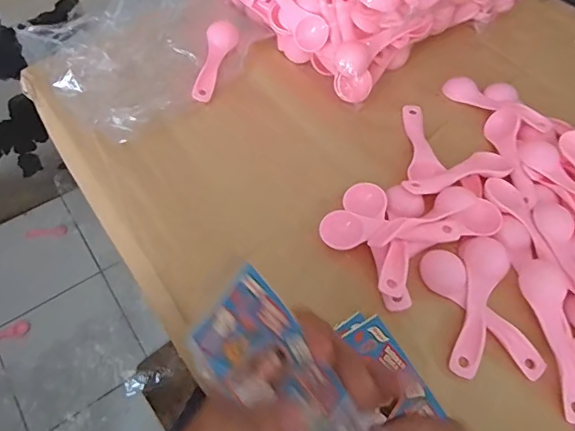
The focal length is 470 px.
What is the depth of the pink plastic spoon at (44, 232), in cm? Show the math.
Edge pixels: (26, 236), (68, 230)
Real size across the line of sight ≈ 11.9 cm
Apparent size = sqrt((68 - 26)^2 + (236 - 230)^2) = 42 px
Depth = focal length * real size / apparent size = 470 * 11.9 / 42 = 133.2 cm
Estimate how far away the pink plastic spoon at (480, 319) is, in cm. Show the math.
Edge pixels: (485, 238), (531, 380)
Real size across the line of sight ≈ 11.6 cm
Apparent size = sqrt((531 - 485)^2 + (380 - 238)^2) = 149 px
Depth = focal length * real size / apparent size = 470 * 11.6 / 149 = 36.6 cm
